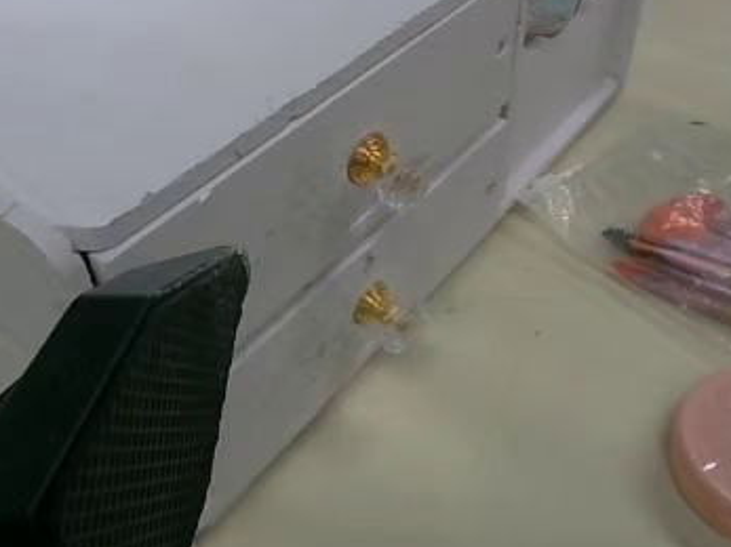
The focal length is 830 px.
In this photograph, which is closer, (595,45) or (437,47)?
(437,47)

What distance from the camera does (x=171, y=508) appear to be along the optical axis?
0.080m

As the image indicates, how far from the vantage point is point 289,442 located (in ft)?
0.810

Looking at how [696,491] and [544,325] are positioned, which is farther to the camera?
[544,325]

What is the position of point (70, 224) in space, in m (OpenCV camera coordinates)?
(-0.049, -0.009, 0.145)

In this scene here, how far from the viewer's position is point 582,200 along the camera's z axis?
0.316m

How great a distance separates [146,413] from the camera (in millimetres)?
73

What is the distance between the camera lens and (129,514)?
71mm

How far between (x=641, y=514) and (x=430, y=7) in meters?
0.146

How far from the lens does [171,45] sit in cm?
18.4

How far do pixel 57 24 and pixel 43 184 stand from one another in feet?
0.198

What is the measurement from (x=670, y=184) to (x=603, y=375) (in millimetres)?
103

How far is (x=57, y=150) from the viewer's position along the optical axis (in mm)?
157

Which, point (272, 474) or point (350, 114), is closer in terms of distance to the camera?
point (350, 114)

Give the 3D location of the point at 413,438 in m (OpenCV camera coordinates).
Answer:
(0.014, 0.047, 0.248)

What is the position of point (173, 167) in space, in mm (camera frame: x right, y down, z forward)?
(-34, -19, 152)

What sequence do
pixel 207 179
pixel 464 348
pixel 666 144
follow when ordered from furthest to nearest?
pixel 666 144, pixel 464 348, pixel 207 179

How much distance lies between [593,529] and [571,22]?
0.176 m

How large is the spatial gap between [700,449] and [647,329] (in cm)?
5.0

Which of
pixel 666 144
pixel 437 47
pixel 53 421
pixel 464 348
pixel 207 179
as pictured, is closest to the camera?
pixel 53 421

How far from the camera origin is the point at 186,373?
0.274ft

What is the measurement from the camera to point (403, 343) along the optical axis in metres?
0.270

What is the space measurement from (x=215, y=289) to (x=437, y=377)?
0.581 ft
